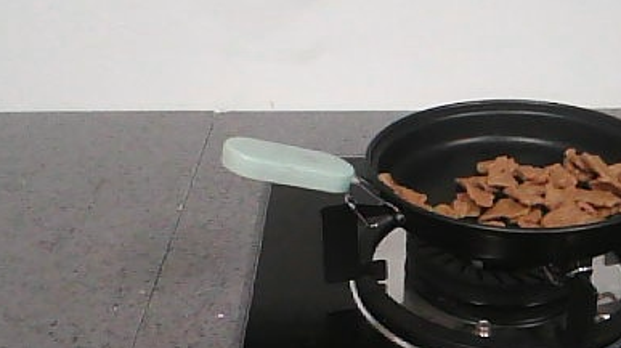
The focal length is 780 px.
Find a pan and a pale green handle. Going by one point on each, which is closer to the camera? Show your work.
Pan: at (434, 146), depth ≈ 48.4 cm
Pale green handle: at (259, 159), depth ≈ 35.9 cm
Compare the depths: 35.9 < 48.4
Answer: pale green handle
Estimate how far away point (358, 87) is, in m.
0.698
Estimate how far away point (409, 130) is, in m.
0.474
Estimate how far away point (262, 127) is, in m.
0.672
